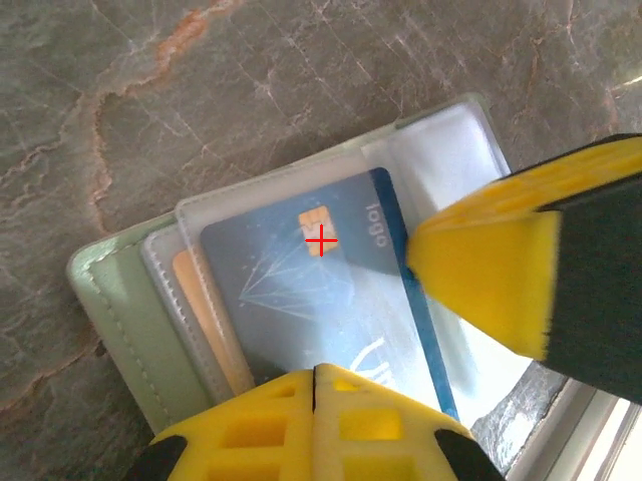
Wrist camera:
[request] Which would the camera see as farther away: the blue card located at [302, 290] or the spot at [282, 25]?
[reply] spot at [282, 25]
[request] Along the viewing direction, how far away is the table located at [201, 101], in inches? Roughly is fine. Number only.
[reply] 4
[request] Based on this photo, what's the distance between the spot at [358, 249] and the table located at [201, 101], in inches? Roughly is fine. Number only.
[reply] 2
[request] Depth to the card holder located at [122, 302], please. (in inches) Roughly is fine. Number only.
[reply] 3
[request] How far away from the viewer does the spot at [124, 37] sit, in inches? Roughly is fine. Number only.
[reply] 4
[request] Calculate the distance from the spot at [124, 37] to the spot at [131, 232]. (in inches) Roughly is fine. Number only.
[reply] 2
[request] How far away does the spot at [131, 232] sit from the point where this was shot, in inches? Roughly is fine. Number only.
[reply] 4
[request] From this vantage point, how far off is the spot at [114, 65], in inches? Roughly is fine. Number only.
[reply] 4
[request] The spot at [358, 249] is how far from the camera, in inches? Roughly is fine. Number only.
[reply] 4
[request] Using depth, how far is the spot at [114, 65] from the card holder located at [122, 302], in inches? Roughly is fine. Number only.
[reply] 2
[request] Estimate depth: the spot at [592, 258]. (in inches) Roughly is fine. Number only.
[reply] 3
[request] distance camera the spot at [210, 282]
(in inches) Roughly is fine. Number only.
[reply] 3
